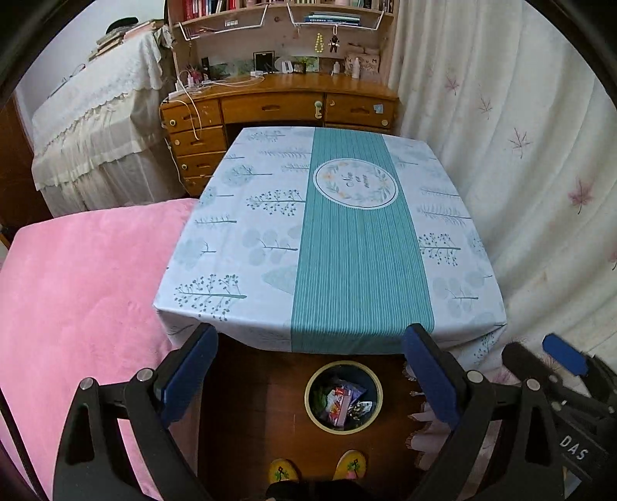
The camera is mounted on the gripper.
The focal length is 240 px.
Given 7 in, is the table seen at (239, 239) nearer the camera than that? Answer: No
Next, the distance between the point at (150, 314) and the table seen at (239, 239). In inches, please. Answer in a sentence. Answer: The straight-line distance between the point at (150, 314) and the table seen at (239, 239) is 11.7 in.
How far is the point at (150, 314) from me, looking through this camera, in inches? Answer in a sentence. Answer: The distance between the lens and the point at (150, 314) is 18.1 in.
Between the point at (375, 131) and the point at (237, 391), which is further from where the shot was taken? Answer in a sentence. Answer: Of the two, the point at (237, 391) and the point at (375, 131), the farther is the point at (375, 131).
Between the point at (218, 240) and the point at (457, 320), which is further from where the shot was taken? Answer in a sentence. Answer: From the camera's viewpoint, the farther of the point at (457, 320) and the point at (218, 240) is the point at (218, 240).
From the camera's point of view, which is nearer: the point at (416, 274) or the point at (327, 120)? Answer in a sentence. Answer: Between the point at (416, 274) and the point at (327, 120), the one closer to the camera is the point at (416, 274).
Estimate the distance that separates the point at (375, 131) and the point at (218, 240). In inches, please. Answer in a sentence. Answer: The direct distance between the point at (375, 131) and the point at (218, 240) works out to 37.9 in.
